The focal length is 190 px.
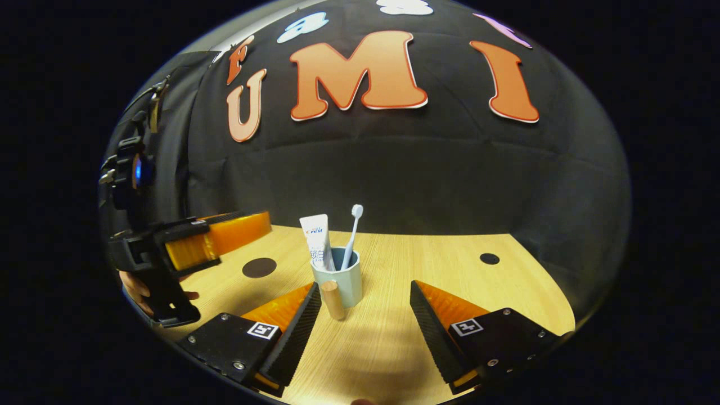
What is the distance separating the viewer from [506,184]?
36.4 centimetres

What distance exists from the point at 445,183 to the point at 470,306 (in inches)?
15.73

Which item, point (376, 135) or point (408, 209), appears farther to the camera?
point (408, 209)

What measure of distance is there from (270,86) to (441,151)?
57.7cm

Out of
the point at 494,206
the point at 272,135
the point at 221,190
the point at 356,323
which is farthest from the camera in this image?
the point at 221,190

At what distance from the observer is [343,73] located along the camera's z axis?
34.0 cm

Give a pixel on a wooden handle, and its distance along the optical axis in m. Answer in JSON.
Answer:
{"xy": [333, 300], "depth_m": 0.209}

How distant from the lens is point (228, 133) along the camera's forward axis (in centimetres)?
54.4

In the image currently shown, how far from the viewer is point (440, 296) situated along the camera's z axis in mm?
107

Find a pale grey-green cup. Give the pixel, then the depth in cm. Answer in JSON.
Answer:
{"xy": [344, 279], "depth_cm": 24.3}

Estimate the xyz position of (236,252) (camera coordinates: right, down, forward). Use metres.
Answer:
(-0.397, 0.160, 0.455)

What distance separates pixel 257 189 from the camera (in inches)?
24.48

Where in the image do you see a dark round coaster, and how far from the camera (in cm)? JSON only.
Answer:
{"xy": [259, 267], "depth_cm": 38.8}

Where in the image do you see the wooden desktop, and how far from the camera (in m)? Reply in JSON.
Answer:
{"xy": [388, 337], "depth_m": 0.198}

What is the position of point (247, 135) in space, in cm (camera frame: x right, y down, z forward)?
(-42.7, -30.4, 52.2)

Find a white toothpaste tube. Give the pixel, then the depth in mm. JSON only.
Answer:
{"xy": [318, 241], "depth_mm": 257}

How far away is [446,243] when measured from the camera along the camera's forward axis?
1.564 ft

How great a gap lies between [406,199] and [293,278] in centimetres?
36.8

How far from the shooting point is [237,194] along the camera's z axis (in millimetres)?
682

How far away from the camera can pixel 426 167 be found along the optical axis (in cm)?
42.1

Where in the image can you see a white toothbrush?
(352,229)

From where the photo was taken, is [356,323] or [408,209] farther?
[408,209]

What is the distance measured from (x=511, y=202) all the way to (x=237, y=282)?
0.751m
